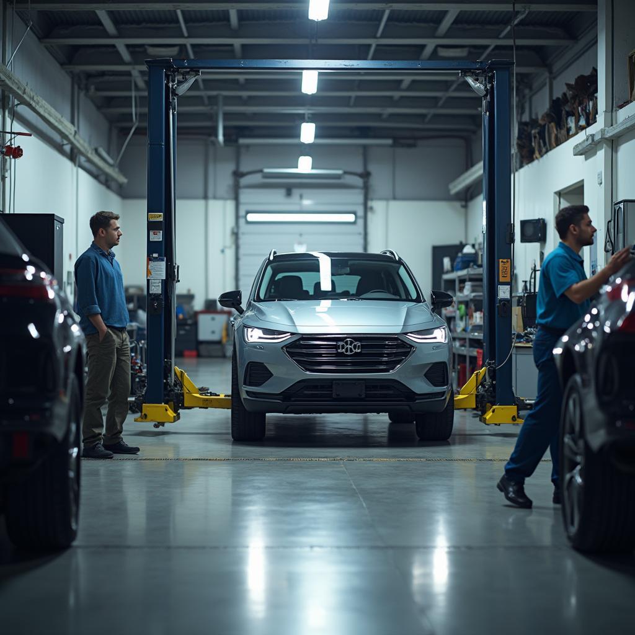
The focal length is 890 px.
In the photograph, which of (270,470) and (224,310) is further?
(224,310)

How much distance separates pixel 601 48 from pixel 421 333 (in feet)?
21.6

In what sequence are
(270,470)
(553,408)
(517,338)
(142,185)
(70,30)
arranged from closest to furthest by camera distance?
(553,408) → (270,470) → (517,338) → (70,30) → (142,185)

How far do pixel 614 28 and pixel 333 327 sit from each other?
7.06m

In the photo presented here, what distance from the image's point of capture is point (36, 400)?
9.84 ft

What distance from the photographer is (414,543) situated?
386 centimetres

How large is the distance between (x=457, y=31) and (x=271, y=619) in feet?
44.4

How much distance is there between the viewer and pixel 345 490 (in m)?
5.14

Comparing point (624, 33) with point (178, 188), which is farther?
point (178, 188)

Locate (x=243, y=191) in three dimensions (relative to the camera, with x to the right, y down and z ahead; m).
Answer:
(-1.95, -3.33, 23.39)

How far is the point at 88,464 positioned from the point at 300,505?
6.88ft

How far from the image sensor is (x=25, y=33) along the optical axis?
44.9 ft

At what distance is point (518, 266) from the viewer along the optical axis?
56.6 ft

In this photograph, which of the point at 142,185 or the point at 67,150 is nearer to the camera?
the point at 67,150

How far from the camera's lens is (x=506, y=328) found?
7727 mm

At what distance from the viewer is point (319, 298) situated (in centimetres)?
765

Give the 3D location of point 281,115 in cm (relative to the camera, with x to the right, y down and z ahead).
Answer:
(-87, -492, 2162)

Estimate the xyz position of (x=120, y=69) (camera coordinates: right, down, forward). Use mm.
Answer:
(-3592, -4531, 16188)

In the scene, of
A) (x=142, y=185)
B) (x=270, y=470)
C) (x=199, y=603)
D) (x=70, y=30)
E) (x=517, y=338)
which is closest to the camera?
(x=199, y=603)

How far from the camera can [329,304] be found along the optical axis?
7297 mm

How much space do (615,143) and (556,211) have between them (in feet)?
10.7

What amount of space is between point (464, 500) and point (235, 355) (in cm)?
282

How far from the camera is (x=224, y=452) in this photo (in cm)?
673
